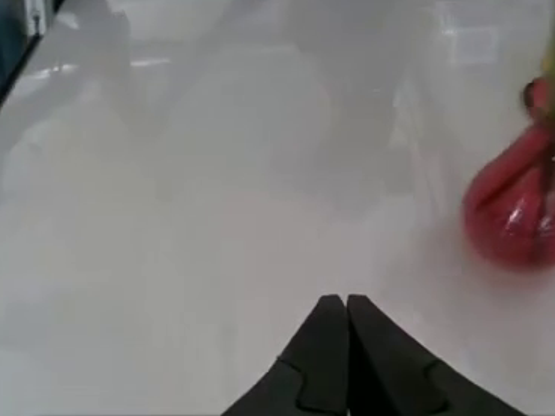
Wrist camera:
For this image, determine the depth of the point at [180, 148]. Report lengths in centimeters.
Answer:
That's 39.1 centimeters.
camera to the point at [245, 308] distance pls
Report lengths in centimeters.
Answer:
The depth is 28.4 centimeters.
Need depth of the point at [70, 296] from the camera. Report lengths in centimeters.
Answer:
The depth is 30.4 centimeters.
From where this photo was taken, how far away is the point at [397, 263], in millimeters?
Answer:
It's about 293 millimeters away.
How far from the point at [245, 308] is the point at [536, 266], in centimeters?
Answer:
Approximately 17.0 centimeters.
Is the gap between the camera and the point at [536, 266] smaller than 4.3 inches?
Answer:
no
